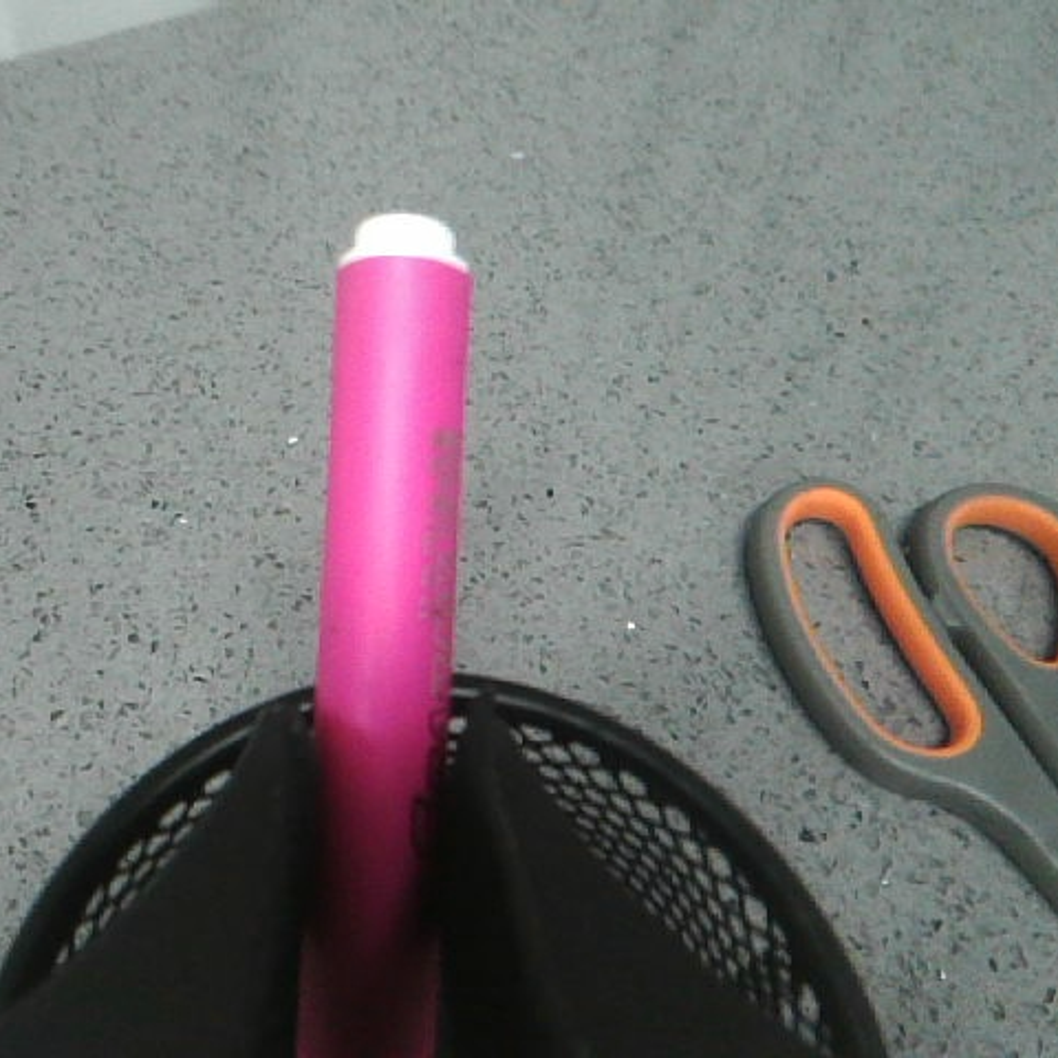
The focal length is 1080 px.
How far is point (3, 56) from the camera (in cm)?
37.5
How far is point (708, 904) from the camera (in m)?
0.125
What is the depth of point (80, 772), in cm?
22.4
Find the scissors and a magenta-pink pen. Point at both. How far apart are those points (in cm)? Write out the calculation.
Scissors: pixel (1010, 765), depth ~ 21.7 cm
Magenta-pink pen: pixel (369, 1003), depth ~ 10.1 cm
Difference across the image ~ 12.5 cm
Depth difference = 21.7 - 10.1 = 11.6 cm
Straight-line distance = sqrt(difference across the image**2 + depth difference**2) = sqrt(12.5**2 + 11.6**2) = 17.1 cm
